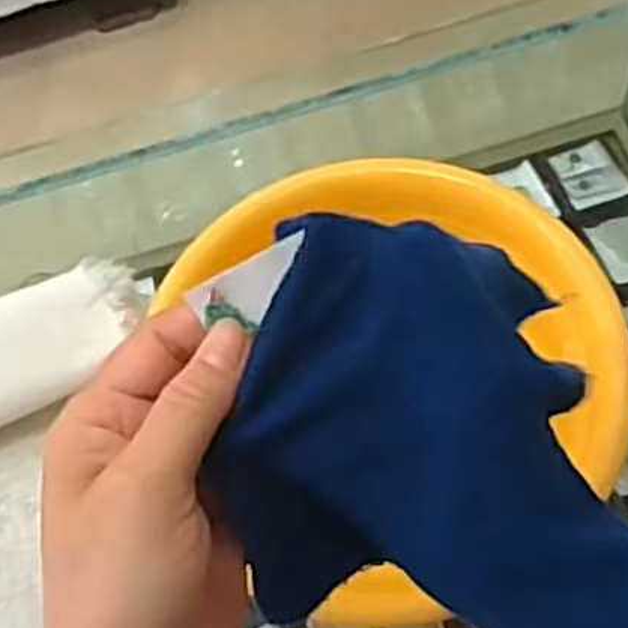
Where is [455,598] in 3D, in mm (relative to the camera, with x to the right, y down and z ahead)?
(49, 99, 314)

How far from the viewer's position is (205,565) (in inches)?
11.10

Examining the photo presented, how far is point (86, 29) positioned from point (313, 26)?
1.448 ft

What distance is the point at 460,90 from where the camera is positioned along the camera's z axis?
866mm

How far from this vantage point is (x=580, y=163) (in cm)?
84.3

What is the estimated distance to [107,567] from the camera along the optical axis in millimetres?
265

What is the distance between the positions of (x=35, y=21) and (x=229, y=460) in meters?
1.84

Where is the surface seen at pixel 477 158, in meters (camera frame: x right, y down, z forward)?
(0.149, -0.138, 0.869)

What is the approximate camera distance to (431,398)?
0.28 m

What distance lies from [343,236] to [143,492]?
96 mm

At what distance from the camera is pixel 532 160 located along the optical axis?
0.86 meters

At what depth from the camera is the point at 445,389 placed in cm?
28.6

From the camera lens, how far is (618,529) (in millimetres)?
312

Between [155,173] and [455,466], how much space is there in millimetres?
630

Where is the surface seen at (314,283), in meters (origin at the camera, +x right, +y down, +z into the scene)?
(0.001, -0.009, 0.293)

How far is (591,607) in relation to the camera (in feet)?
0.97

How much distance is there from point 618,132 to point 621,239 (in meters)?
0.12
